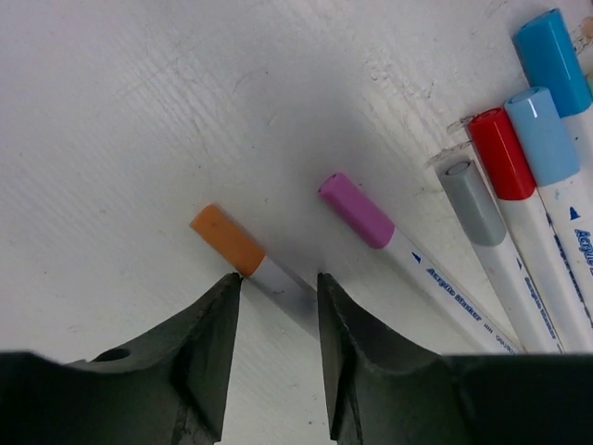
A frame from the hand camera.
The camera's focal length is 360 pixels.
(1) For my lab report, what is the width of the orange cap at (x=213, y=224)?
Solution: 0.5 inches
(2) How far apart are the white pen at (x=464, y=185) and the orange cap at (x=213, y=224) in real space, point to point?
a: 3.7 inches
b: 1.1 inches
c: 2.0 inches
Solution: a
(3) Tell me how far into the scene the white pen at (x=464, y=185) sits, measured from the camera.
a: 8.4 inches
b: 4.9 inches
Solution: b
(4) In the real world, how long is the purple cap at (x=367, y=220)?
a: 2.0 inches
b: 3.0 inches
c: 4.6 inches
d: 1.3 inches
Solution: d
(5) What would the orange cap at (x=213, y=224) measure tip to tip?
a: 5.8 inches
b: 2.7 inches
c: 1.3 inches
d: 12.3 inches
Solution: c
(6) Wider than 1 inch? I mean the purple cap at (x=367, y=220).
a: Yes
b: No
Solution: b
